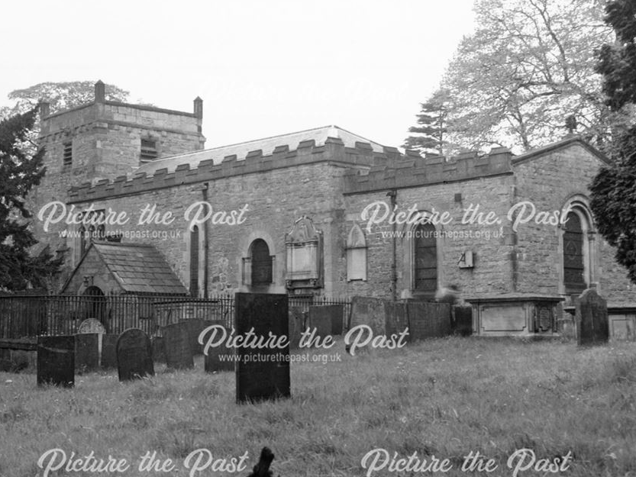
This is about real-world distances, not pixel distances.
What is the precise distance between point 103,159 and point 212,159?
9.78 metres

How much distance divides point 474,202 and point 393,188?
2625mm

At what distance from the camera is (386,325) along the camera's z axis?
59.1 ft

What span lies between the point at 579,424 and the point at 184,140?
33348 mm

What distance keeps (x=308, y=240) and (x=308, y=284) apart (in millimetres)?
1204

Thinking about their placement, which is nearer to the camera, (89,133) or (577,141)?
(577,141)

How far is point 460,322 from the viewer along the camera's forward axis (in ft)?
65.8

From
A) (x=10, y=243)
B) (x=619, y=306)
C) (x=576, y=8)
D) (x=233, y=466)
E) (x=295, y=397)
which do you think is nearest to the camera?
(x=233, y=466)

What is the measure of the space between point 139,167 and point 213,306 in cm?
1564

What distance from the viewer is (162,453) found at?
867 cm

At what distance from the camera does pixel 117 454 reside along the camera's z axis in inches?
342

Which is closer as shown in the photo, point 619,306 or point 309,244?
point 619,306

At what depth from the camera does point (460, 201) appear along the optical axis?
23.1 meters

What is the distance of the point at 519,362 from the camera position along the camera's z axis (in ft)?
43.6

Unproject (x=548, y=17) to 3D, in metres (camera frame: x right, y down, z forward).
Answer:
(7.40, -7.11, 30.35)

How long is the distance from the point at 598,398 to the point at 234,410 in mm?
3711

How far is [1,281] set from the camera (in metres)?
23.9

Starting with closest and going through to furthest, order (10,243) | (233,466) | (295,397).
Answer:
(233,466) < (295,397) < (10,243)

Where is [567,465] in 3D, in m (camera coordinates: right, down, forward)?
(1.92, 1.74, 7.33)

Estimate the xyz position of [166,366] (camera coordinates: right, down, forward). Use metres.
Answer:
(-2.62, 2.21, 16.34)

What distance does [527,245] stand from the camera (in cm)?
2256

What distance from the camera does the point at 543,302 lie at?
18.9 metres

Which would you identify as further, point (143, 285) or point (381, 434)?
point (143, 285)
